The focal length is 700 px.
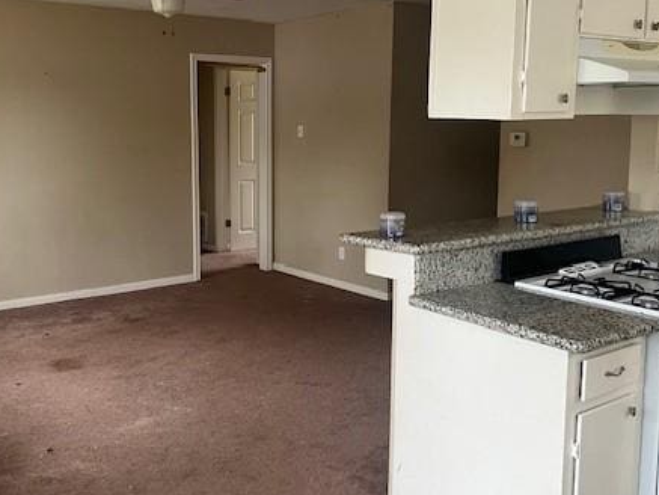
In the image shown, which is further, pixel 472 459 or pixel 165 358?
pixel 165 358

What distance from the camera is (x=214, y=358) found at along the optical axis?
4353mm

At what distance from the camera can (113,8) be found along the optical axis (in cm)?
542

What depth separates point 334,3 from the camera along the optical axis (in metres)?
5.45

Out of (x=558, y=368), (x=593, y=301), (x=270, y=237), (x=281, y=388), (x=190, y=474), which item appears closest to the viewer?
(x=558, y=368)

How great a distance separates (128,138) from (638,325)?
4539 mm

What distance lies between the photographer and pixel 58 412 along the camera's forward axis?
138 inches

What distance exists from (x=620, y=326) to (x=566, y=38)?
36.9 inches

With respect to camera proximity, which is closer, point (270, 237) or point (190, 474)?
point (190, 474)

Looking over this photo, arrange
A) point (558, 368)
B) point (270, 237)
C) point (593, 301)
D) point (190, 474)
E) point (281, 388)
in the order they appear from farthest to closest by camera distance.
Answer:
point (270, 237) → point (281, 388) → point (190, 474) → point (593, 301) → point (558, 368)

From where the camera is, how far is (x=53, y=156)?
5327 millimetres

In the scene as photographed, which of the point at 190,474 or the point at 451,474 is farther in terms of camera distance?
the point at 190,474

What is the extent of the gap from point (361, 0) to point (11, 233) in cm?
324

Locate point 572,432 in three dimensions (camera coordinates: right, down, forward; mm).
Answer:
(661, 504, 2019)

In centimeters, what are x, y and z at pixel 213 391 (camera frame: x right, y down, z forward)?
(-64, 78, 383)

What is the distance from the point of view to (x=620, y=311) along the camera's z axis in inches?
89.1

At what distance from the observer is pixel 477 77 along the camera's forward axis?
229 centimetres

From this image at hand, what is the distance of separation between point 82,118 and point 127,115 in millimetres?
391

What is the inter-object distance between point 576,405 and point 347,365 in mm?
2351

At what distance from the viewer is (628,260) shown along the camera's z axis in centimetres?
297

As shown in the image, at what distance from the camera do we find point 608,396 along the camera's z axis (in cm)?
211

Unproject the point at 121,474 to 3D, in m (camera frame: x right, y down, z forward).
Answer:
(-0.88, 0.95, 2.94)

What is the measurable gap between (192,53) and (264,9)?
0.76m
